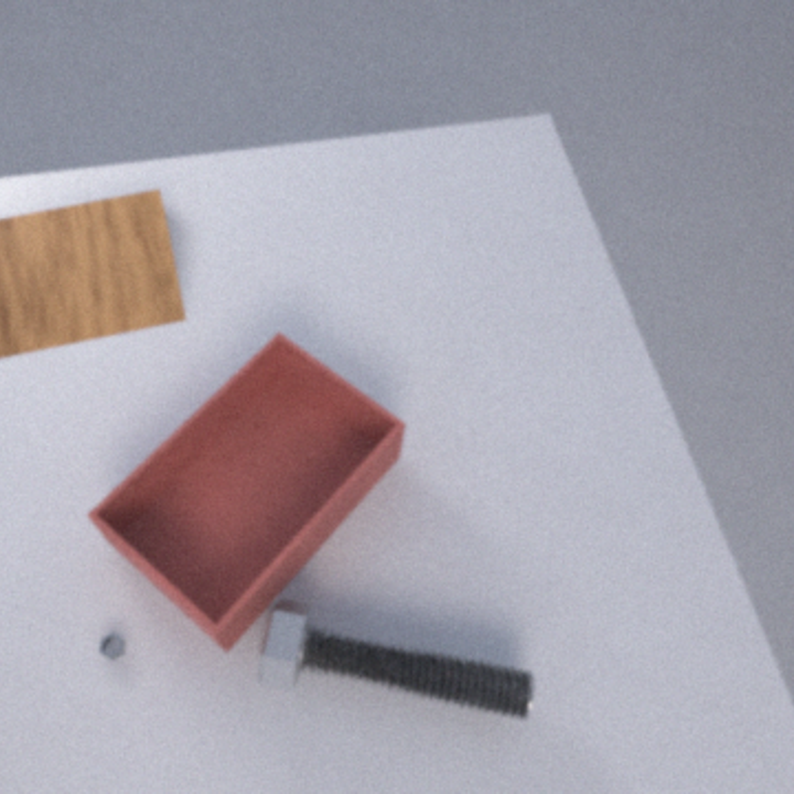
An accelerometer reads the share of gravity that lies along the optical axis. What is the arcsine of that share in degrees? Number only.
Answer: 61
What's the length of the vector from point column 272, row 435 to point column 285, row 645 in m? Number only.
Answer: 0.109
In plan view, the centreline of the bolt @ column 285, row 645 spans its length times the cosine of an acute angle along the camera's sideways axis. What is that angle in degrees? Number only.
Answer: 9
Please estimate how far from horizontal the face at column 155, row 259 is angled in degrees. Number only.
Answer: 9
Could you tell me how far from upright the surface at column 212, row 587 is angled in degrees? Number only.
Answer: 90
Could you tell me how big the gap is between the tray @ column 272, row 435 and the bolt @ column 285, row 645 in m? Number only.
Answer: 0.005
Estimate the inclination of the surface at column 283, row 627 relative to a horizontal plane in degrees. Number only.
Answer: 2
